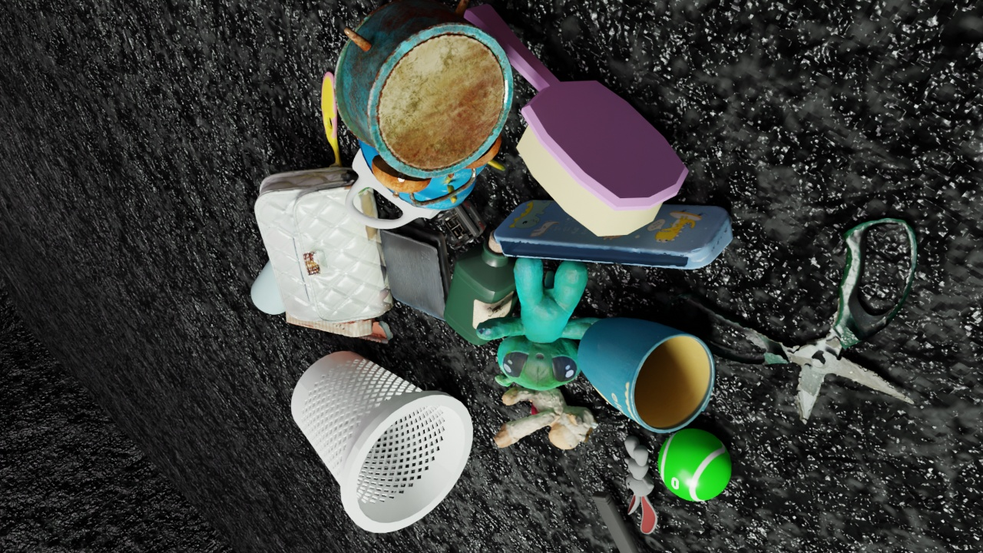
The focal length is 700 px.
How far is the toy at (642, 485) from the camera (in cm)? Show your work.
Edge pixels: (633, 435), (643, 533)
Actual span ~ 10.4 cm
Span in pixels = sqrt((643 - 633)**2 + (533 - 435)**2) = 99 px
Distance from the camera = focal length * actual span / span in pixels = 700 * 10.4 / 99 = 73.5 cm
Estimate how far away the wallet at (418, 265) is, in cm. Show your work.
Edge pixels: (412, 222), (428, 314)
Actual span ~ 10.9 cm
Span in pixels = sqrt((428 - 412)**2 + (314 - 222)**2) = 93 px
Distance from the camera = focal length * actual span / span in pixels = 700 * 10.9 / 93 = 82.0 cm
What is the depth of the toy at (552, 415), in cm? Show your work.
Edge pixels: (504, 423), (596, 427)
Actual span ~ 10.1 cm
Span in pixels = sqrt((596 - 504)**2 + (427 - 423)**2) = 92 px
Distance from the camera = focal length * actual span / span in pixels = 700 * 10.1 / 92 = 76.8 cm
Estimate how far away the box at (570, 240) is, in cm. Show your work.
Edge pixels: (496, 228), (732, 239)
Actual span ~ 19.5 cm
Span in pixels = sqrt((732 - 496)**2 + (239 - 228)**2) = 236 px
Distance from the camera = focal length * actual span / span in pixels = 700 * 19.5 / 236 = 57.8 cm
